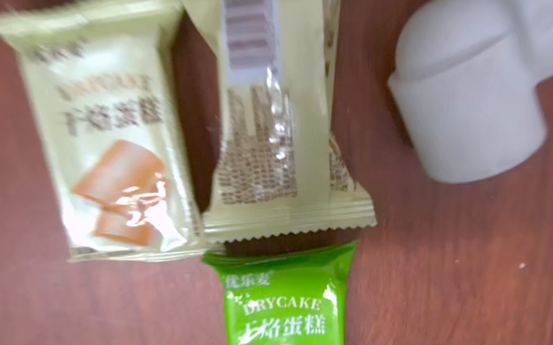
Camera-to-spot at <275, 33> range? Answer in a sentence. The spot at <275, 33> appears at a camera distance of 9.6cm.
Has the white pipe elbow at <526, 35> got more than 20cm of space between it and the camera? no
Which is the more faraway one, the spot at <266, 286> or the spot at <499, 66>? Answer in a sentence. Measured from the camera, the farther of the spot at <266, 286> and the spot at <499, 66> is the spot at <266, 286>.
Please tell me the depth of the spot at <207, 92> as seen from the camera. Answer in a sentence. Along the camera's viewing axis, the spot at <207, 92> is 12.4cm out.
